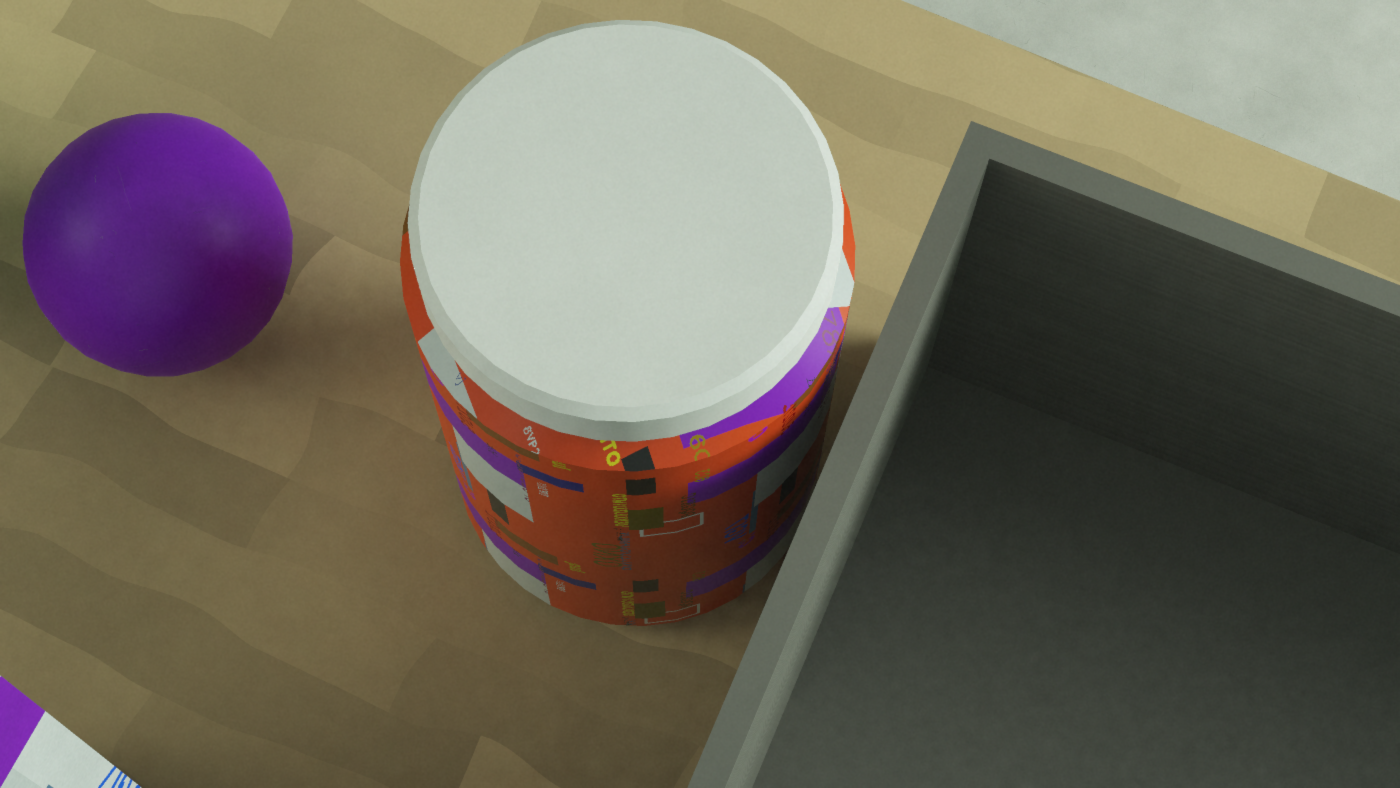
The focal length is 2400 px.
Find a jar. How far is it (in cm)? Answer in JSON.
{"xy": [630, 314], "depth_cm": 41.3}
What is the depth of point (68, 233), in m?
0.514
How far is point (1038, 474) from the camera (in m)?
0.552
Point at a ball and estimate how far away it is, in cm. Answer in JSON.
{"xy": [157, 244], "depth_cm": 51.1}
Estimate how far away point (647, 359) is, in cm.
41.0
